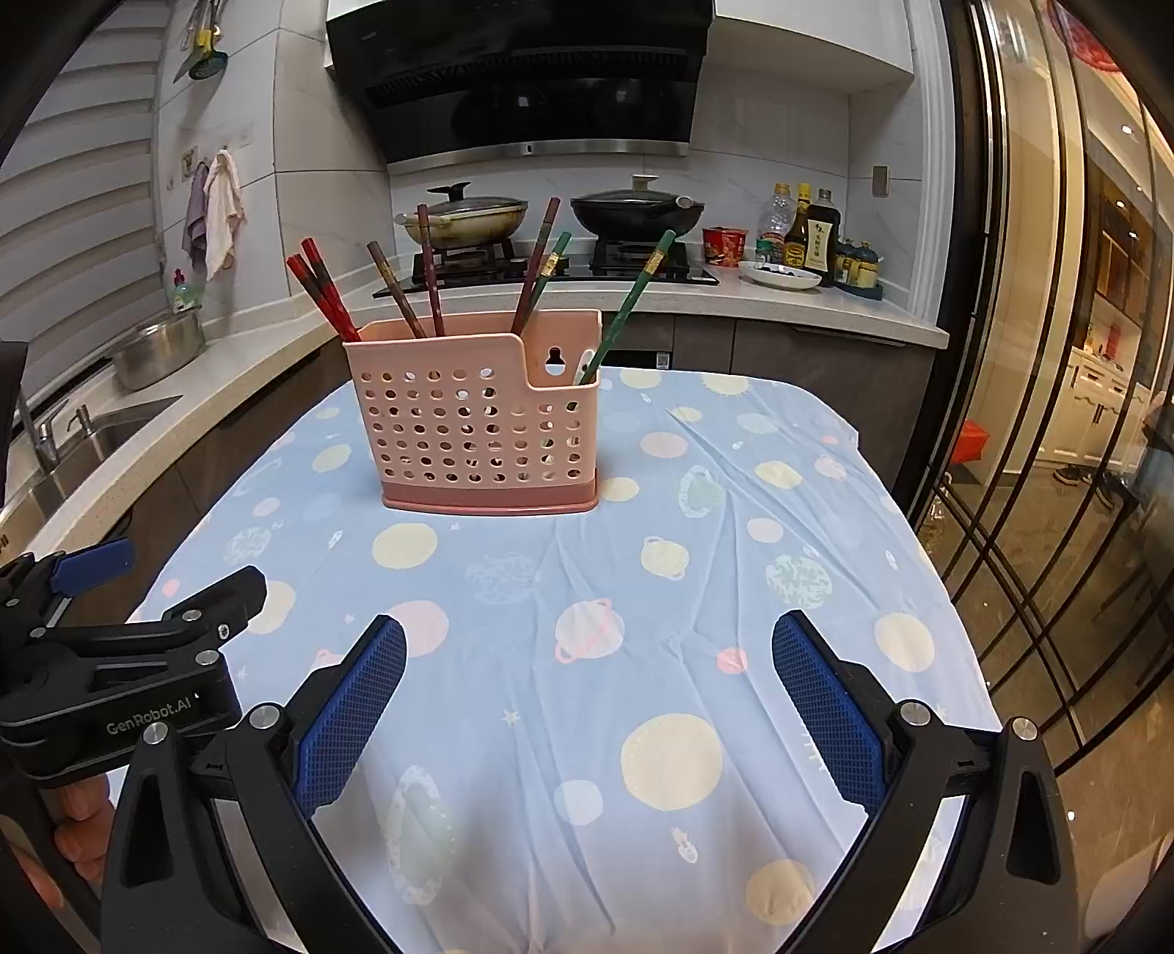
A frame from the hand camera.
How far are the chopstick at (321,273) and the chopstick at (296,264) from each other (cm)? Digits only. 2.0
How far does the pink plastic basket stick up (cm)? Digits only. 14.0
